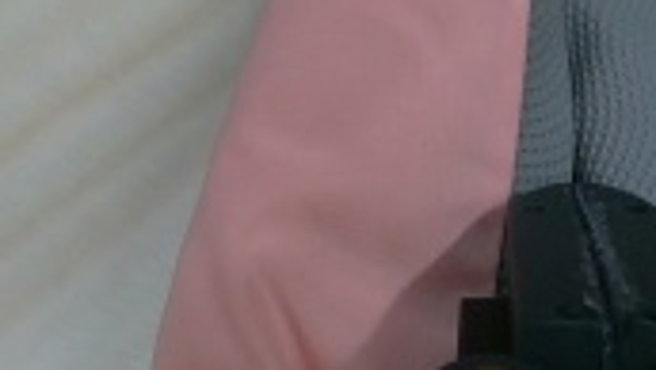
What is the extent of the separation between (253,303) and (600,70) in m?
0.068

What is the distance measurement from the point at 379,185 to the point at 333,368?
27 millimetres

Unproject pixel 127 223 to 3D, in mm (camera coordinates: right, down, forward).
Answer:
(-32, 7, 149)

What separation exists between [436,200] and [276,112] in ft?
0.086

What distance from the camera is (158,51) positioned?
161mm

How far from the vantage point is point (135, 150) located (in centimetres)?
15.4

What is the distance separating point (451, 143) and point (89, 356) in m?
0.067

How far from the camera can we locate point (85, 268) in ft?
0.481

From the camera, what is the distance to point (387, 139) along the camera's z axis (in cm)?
12.2

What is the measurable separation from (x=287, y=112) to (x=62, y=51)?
0.058m

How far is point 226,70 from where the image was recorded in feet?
0.520

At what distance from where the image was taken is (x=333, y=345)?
0.373ft

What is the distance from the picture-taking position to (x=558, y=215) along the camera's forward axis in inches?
4.10

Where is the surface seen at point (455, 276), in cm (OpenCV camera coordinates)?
(1.8, 1.3, 11.7)

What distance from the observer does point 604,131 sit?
0.416ft

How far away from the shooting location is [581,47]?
13.8cm

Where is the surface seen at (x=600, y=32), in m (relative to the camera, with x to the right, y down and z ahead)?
(0.047, -0.027, 0.138)

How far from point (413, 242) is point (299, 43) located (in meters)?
0.034
